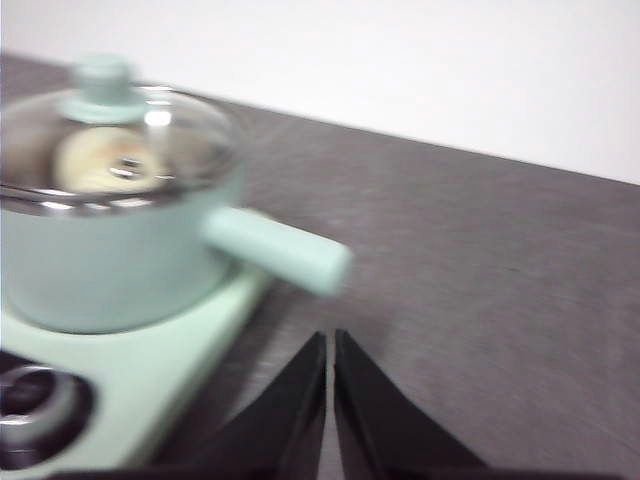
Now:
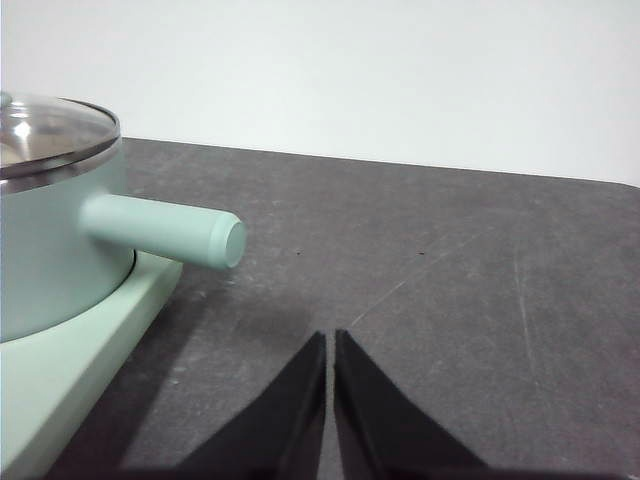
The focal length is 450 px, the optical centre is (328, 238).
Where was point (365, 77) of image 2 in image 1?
[477, 63]
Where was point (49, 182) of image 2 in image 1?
[185, 200]
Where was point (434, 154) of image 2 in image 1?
[540, 151]
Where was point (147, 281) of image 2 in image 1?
[245, 281]
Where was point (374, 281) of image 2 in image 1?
[458, 295]
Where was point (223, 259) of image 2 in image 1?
[326, 290]
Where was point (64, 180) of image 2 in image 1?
[196, 197]
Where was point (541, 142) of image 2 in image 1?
out of view
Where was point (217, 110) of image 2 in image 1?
[319, 84]
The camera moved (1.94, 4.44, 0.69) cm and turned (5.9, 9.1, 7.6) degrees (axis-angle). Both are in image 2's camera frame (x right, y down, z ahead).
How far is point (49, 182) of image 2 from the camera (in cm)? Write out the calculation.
Same point in image 1: (185, 200)
Lens distortion: small
Without the rotation = (185, 200) rotated by (-5.9, -9.1, -7.6) degrees = (101, 271)
Disparity in y = 271 - 182 = 89 px
Pixels from centre = 271 - 238 = 33 px
Depth = (focal length * move down - pixels from centre * move ahead) / disparity = (450 * 4.44 - 33 * 0.69) / 89 = (1998 - 22.77) / 89 = 1975.23 / 89 = 22.2 cm
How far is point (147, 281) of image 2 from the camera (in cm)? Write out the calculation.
Same point in image 1: (245, 281)
Lens distortion: small
Without the rotation = (245, 281) rotated by (-5.9, -9.1, -7.6) degrees = (176, 348)
Disparity in y = 348 - 281 = 67 px
Pixels from centre = 348 - 238 = 110 px
Depth = (focal length * move down - pixels from centre * move ahead) / disparity = (450 * 4.44 - 110 * 0.69) / 67 = (1998 - 75.9) / 67 = 1922.1 / 67 = 28.7 cm
